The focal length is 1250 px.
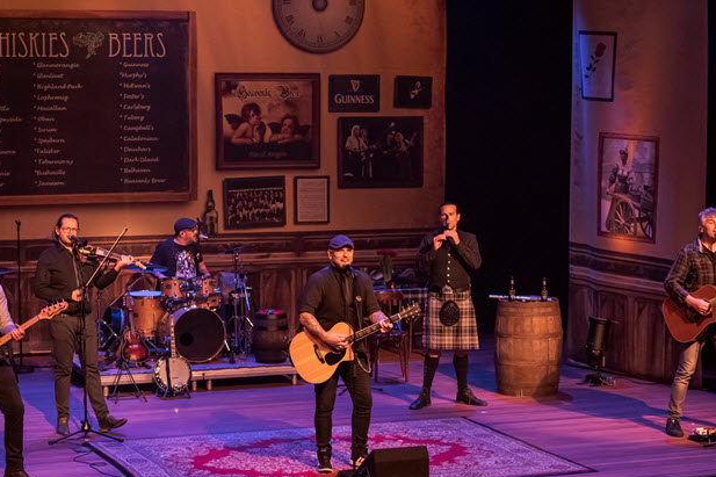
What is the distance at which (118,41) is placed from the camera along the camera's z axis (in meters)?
13.7

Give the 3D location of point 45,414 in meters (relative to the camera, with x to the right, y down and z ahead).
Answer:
(-2.81, 1.59, 11.23)

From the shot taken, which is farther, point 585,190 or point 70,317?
point 585,190

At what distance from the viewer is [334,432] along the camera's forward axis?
1043 centimetres

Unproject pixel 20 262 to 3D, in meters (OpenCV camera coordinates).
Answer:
(-3.64, 0.26, 13.44)

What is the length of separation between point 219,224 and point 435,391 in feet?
11.4

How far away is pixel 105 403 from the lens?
10533mm

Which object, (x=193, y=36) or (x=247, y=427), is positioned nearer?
(x=247, y=427)

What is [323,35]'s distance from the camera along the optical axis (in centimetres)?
1439

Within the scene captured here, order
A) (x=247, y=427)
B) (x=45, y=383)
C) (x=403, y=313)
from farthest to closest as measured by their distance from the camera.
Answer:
(x=45, y=383)
(x=247, y=427)
(x=403, y=313)

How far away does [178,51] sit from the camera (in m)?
13.9

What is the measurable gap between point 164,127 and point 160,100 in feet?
0.97

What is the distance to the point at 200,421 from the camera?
1094 cm

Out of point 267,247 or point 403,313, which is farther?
point 267,247

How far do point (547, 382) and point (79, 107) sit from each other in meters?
5.84

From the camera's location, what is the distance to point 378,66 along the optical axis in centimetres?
1463

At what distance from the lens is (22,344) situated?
45.0ft

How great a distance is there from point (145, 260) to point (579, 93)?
5065 millimetres

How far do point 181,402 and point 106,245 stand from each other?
8.79ft

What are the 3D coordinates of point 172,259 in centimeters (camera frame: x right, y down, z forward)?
(-189, 21, 1270)

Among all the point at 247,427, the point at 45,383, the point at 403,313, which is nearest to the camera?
the point at 403,313

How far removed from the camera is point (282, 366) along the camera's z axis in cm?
1258

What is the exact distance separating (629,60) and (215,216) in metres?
4.84
